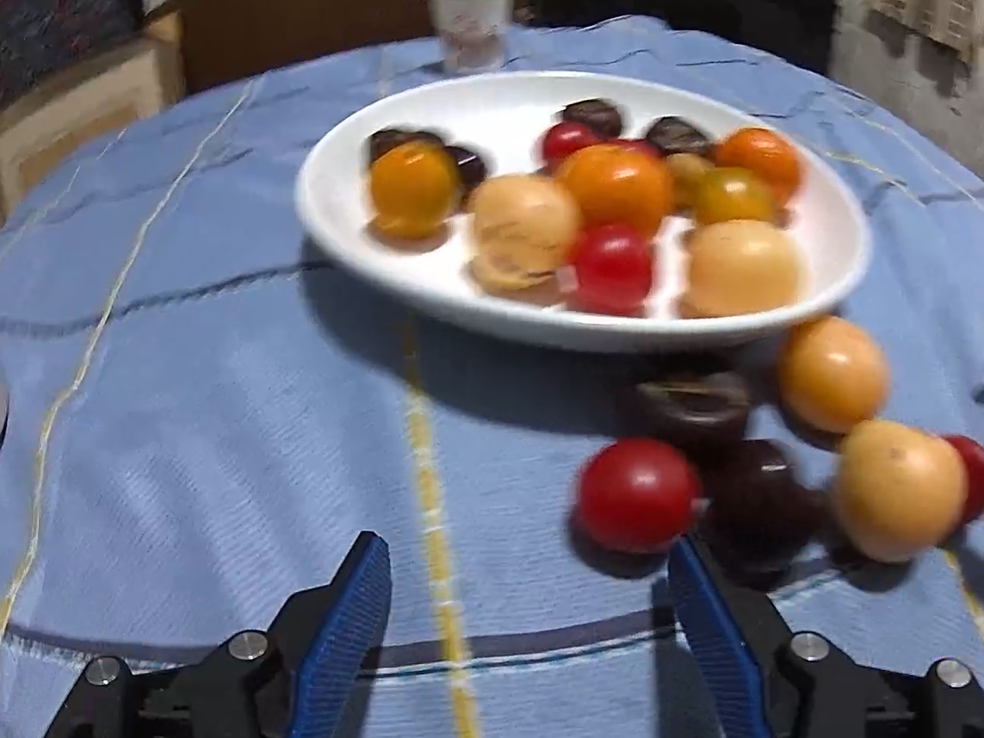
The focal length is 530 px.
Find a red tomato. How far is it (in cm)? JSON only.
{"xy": [637, 493], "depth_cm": 12.0}
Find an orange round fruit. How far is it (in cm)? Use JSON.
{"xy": [761, 151], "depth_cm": 20.4}
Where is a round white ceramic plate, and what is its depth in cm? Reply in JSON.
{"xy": [503, 112], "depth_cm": 28.4}
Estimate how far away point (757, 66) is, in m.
0.474
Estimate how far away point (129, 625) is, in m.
0.110
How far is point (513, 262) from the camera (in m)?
0.165
